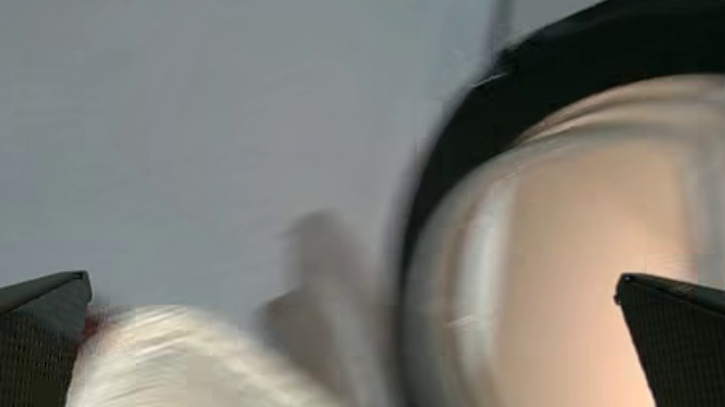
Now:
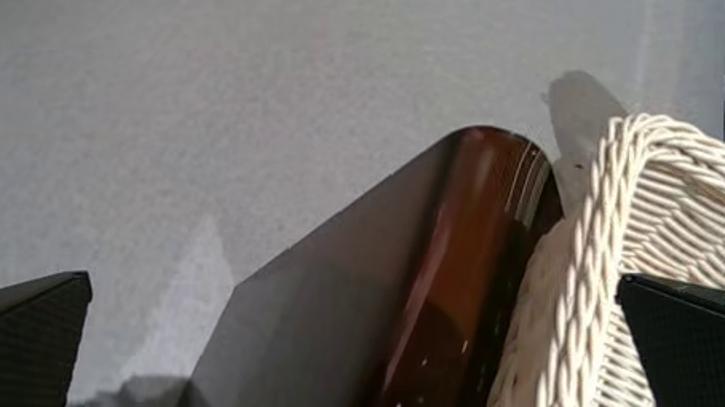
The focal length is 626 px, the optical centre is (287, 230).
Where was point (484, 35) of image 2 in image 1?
[236, 174]
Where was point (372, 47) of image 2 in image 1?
[124, 172]
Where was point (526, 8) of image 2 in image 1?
[280, 153]
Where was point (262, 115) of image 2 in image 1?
out of view
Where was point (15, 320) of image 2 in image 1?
on the gripper
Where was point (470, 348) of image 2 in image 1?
out of view
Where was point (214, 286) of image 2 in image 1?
out of view
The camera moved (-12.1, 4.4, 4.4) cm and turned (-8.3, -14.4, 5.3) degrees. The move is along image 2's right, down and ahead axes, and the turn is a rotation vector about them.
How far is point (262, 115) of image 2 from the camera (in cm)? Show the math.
Same point in image 1: out of view, so can't triangulate
Estimated depth ≈ 68.1 cm
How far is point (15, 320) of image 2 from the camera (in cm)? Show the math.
Same point in image 1: it moves with the camera, so can't triangulate
Estimated depth ≈ 8.3 cm
